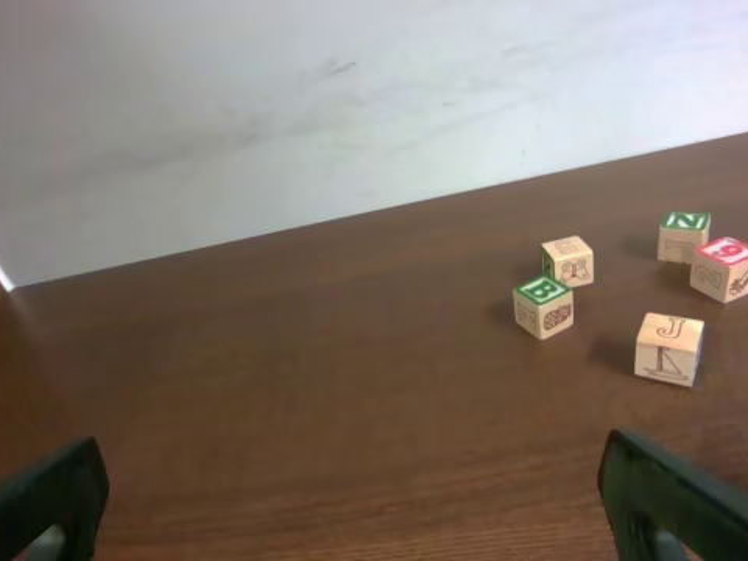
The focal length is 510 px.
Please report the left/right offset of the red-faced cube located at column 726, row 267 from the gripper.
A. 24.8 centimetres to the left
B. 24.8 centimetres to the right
B

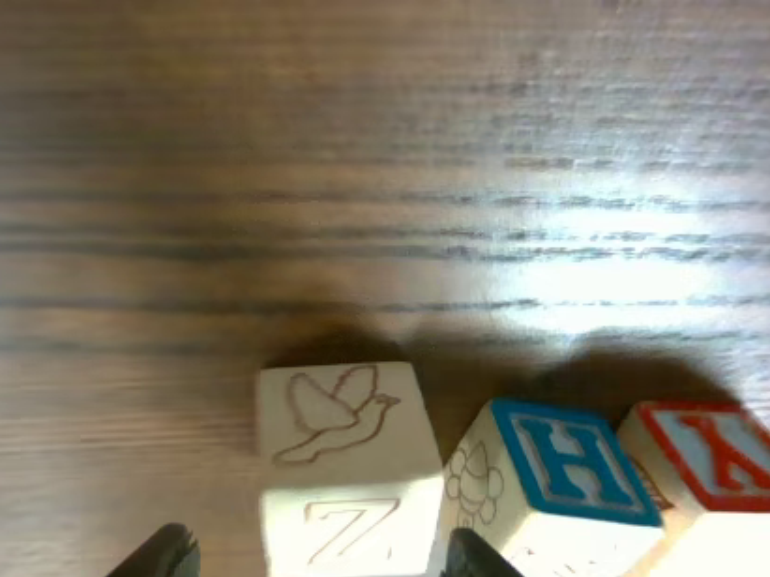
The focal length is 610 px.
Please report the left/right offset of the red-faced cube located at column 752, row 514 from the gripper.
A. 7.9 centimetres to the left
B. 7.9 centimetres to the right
B

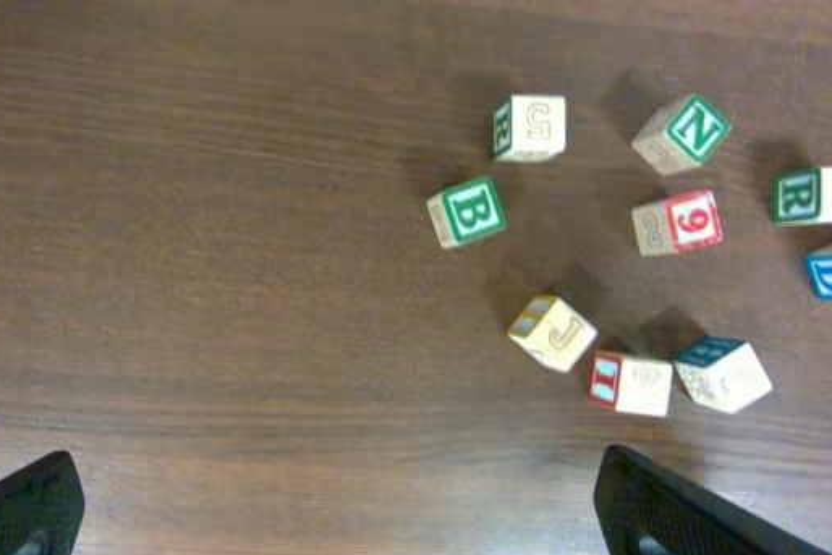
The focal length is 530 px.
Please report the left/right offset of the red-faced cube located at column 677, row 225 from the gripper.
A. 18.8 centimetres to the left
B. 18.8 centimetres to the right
B

